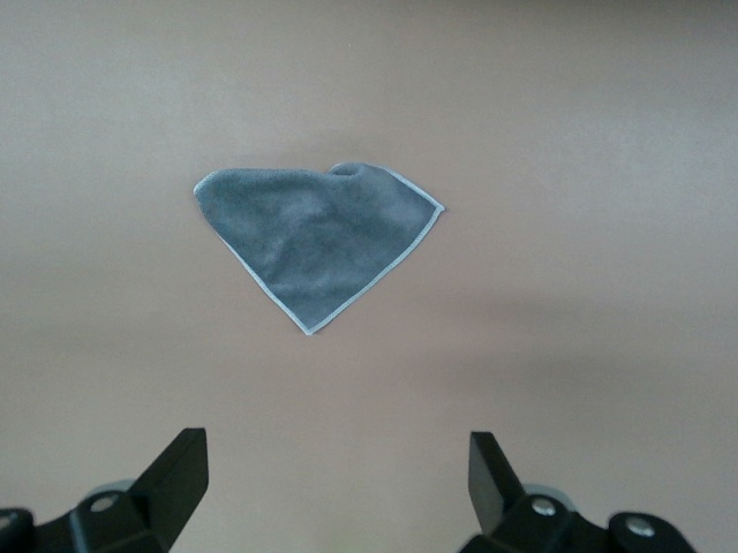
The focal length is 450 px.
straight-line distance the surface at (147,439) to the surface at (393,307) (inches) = 15.4
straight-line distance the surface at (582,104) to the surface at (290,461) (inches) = 23.6
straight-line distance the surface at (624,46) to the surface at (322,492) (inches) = 27.2
